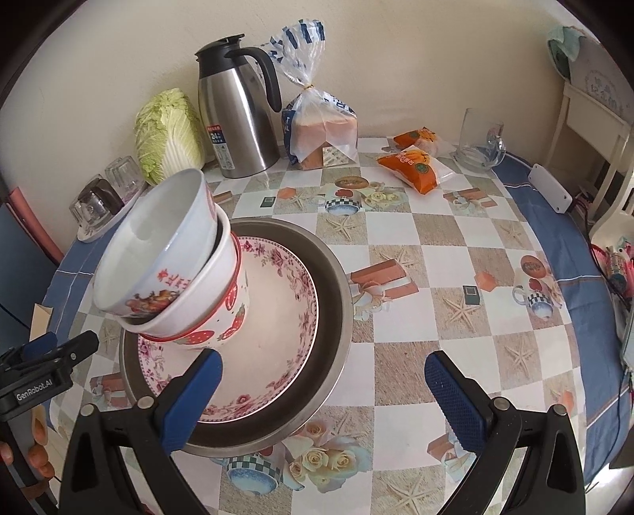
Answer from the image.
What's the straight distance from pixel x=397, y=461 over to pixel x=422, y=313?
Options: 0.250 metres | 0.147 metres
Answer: 0.147 metres
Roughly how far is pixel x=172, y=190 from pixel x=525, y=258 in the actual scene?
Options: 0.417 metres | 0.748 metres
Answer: 0.417 metres
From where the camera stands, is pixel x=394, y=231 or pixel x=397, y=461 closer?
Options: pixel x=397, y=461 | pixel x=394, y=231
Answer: pixel x=397, y=461
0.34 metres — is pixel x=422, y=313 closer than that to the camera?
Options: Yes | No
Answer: Yes
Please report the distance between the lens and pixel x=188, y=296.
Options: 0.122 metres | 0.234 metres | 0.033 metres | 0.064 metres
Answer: 0.122 metres
